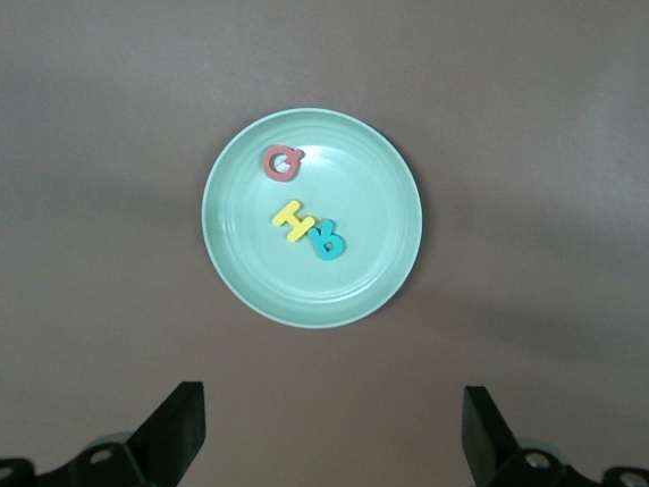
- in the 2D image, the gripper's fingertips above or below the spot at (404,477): above
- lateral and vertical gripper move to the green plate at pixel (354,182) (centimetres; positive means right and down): [0, -9]
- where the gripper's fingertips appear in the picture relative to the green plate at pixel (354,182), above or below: below
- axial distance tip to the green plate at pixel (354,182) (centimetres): 25
